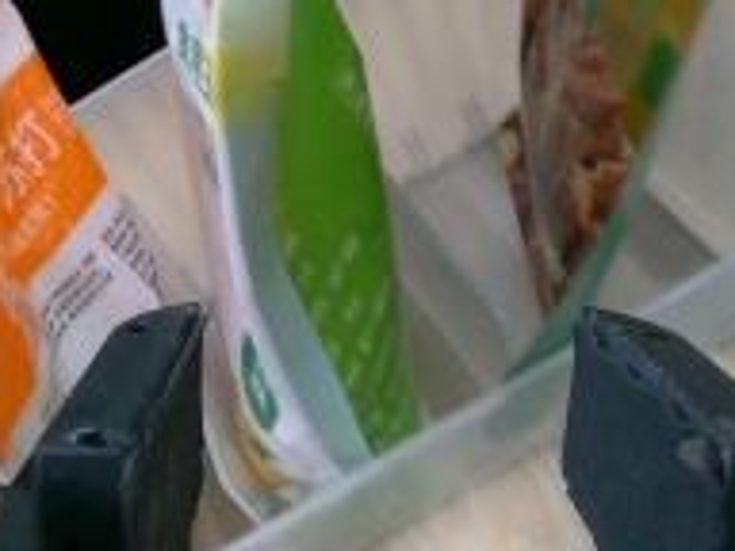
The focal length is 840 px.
Prompt: How far does the camera sit from the point at (377,495)?
Response: 213 mm

Prompt: Note to self: check how much farther the point at (698,170) is from the camera than the point at (595,277).
Response: 74 mm

Prompt: Can you tell how far the point at (614,139) is from the camera?
Response: 180 mm

Prompt: Tell me the distance between the camera and the point at (445,480).
Response: 227 mm

Prompt: Looking at this photo, what's the depth of the point at (606,304)?
Response: 268 mm

Prompt: Please compute the straight-line distance between the point at (614,139) and the point at (606,304).
Response: 98 mm

